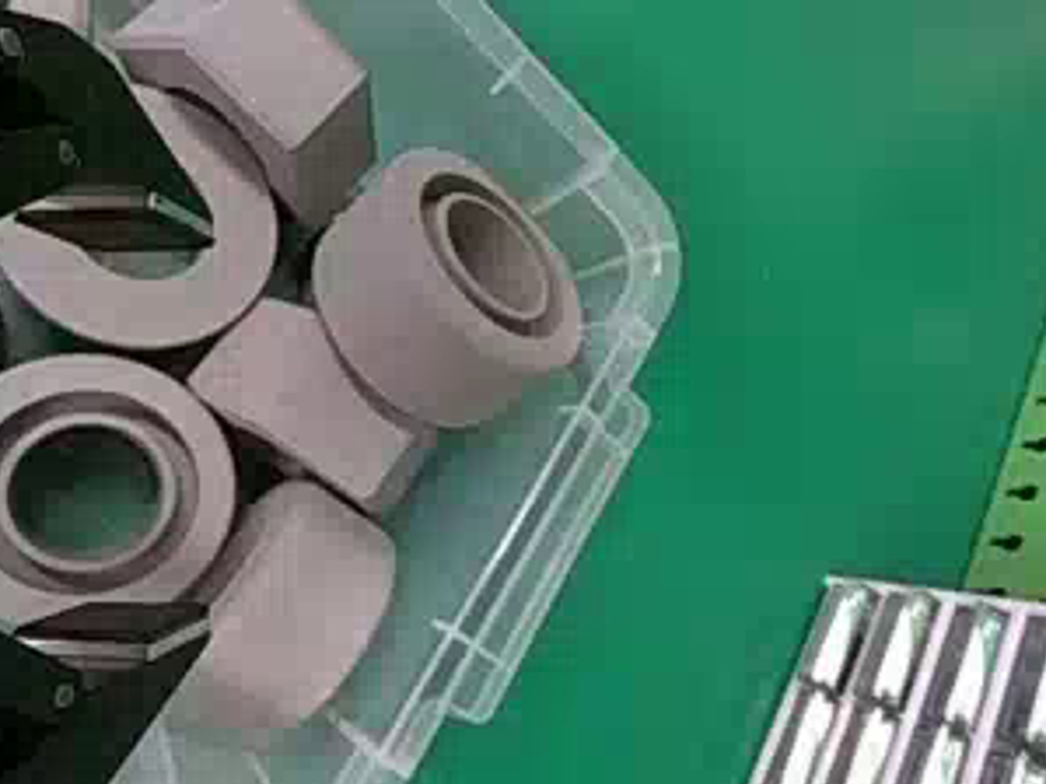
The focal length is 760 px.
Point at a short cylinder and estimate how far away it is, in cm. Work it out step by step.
Pixel: (320, 607)
Opposite edges: (255, 726), (337, 502)
Size in pixels = √((337 − 255)² + (726 − 502)²) = 239 px
True size ≈ 8.2 cm
Depth = focal length × true size ÷ size in pixels = 760 × 8.2 ÷ 239 = 26.1 cm
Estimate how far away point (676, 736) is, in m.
0.471
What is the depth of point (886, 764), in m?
0.431
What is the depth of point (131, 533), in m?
0.320
